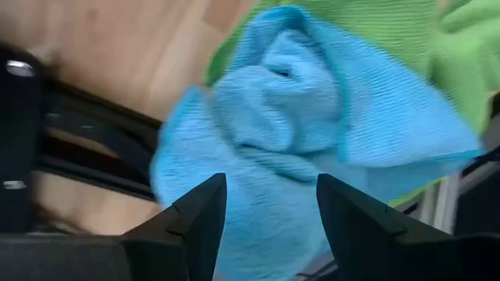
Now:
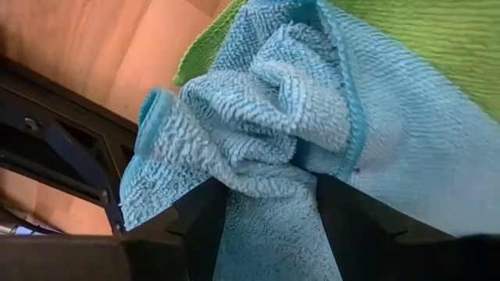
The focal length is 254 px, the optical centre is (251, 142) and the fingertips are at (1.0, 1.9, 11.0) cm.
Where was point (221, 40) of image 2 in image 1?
[234, 47]
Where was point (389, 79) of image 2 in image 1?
[355, 60]
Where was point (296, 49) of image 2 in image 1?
[294, 46]
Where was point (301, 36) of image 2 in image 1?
[295, 38]
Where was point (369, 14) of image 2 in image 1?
[336, 20]
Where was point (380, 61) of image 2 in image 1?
[347, 49]
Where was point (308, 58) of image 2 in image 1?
[302, 51]
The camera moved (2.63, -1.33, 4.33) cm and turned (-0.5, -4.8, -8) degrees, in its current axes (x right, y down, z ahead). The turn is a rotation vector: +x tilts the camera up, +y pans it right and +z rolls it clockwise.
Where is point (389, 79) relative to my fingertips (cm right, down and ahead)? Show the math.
Match in image 1: (355, 60)
Lens distortion: small
Without the rotation = (355, 60) rotated by (0.5, 4.8, 8) degrees = (392, 72)
Shift in y = 72 - 79 = -7 px, too small to triangulate
Depth: about 9.7 cm
Right of the camera = (x - centre x) * depth / focal length = (389 - 251) * 9.7 / 254 = 5.3 cm
Down from the camera = (y - centre y) * depth / focal length = (79 - 142) * 9.7 / 254 = -2.4 cm
Offset = (right, down, depth) - fingertips = (5.3, -2.4, 9.7) - (1.0, 1.9, 11.0) = (4.3, -4.3, -1.3) cm
Is that point where the fingertips would close? no
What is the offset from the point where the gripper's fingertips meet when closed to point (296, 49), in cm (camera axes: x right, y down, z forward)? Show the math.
Match in image 1: (294, 46)
Lens distortion: small
Without the rotation = (294, 46) rotated by (0.5, 4.8, 8) degrees = (330, 50)
Shift in x = 330 - 296 = 34 px
Pixels from centre = 330 - 251 = 79 px
Depth = (focal length * move right - pixels from centre * move ahead) / shift = (254 * 2.63 - 79 * 4.33) / 34 = (668.02 - 342.07) / 34 = 325.95 / 34 = 9.6 cm
Right of the camera = (x - centre x) * depth / focal length = (296 - 251) * 9.6 / 254 = 1.7 cm
Down from the camera = (y - centre y) * depth / focal length = (49 - 142) * 9.6 / 254 = -3.5 cm
Offset = (right, down, depth) - fingertips = (1.7, -3.5, 9.6) - (1.0, 1.9, 11.0) = (0.7, -5.4, -1.4) cm
Is that point where the fingertips would close? no
